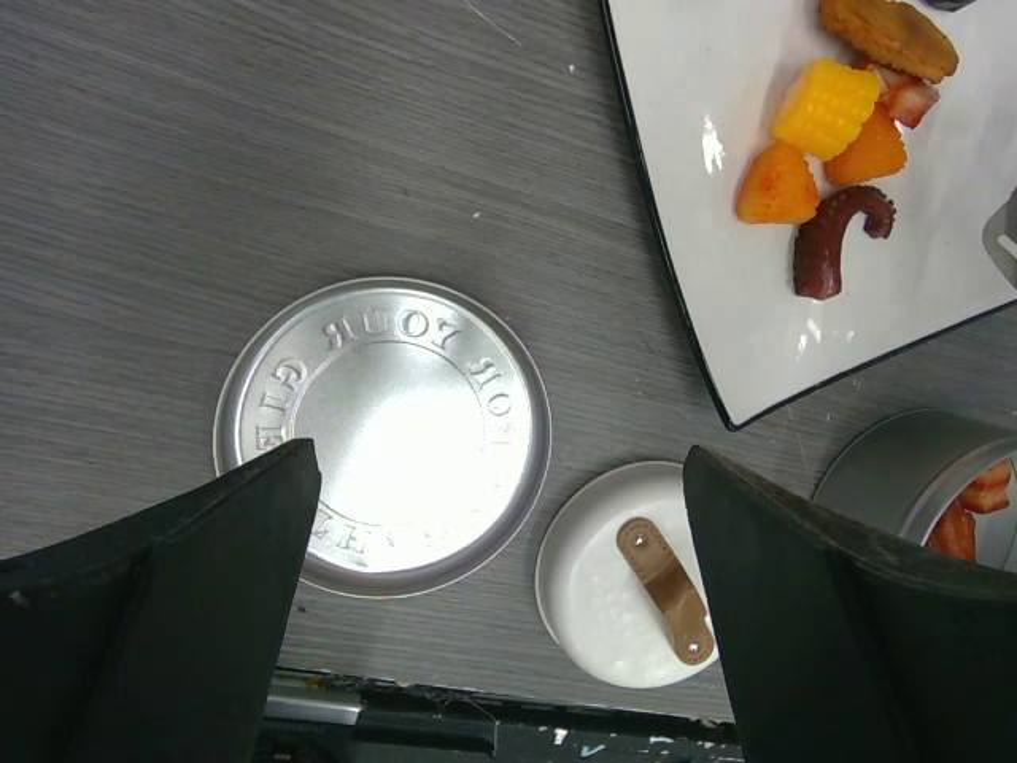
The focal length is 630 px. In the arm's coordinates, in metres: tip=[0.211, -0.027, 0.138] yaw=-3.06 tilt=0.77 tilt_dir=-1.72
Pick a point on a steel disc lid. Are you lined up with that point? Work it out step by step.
Steel disc lid: pixel (418, 396)
Spot straight below the gripper: (438, 385)
Offset right in the image ≈ -0.008 m
Offset up in the image ≈ -0.004 m
Image right, in the arm's axes = (cos(yaw), sin(yaw)) = (cos(-3.06), sin(-3.06)) = (-0.997, -0.082)
Image up, in the arm's axes = (-sin(yaw), cos(yaw)) = (0.082, -0.997)
Move = offset right × image right + offset up × image up = -0.008 × (-0.997, -0.082) + (-0.004) × (0.082, -0.997) = (0.008, 0.005) m
Target = tip + move = (0.211, -0.027) + (0.008, 0.005) = (0.219, -0.022) m
Distance to move = √(0.008² + 0.005²) = 0.009 m
Lined up (within 0.02 m)? 0.009 < 0.02, so yes
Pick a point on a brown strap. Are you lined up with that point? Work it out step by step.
Brown strap: pixel (644, 547)
Spot straight below the gripper: (438, 385)
Offset right in the image ≈ 0.088 m
Offset up in the image ≈ -0.070 m
Image right, in the arm's axes = (cos(yaw), sin(yaw)) = (cos(-3.06), sin(-3.06)) = (-0.997, -0.082)
Image up, in the arm's axes = (-sin(yaw), cos(yaw)) = (0.082, -0.997)
Move = offset right × image right + offset up × image up = 0.088 × (-0.997, -0.082) + (-0.070) × (0.082, -0.997) = (-0.093, 0.063) m
Target = tip + move = (0.211, -0.027) + (-0.093, 0.063) = (0.118, 0.036) m
Distance to move = √((-0.093)² + 0.063²) = 0.112 m
Lined up (within 0.02 m)? 0.112 ≥ 0.02, so no
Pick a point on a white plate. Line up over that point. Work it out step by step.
White plate: pixel (707, 67)
Spot straight below the gripper: (438, 385)
Offset right in the image ≈ 0.110 m
Offset up in the image ≈ 0.134 m
Image right, in the arm's axes = (cos(yaw), sin(yaw)) = (cos(-3.06), sin(-3.06)) = (-0.997, -0.082)
Image up, in the arm's axes = (-sin(yaw), cos(yaw)) = (0.082, -0.997)
Move = offset right × image right + offset up × image up = 0.110 × (-0.997, -0.082) + 0.134 × (0.082, -0.997) = (-0.099, -0.143) m
Target = tip + move = (0.211, -0.027) + (-0.099, -0.143) = (0.112, -0.170) m
Distance to move = √((-0.099)² + (-0.143)²) = 0.174 m
Lined up already (within 0.02 m)? 0.174 ≥ 0.02, so no
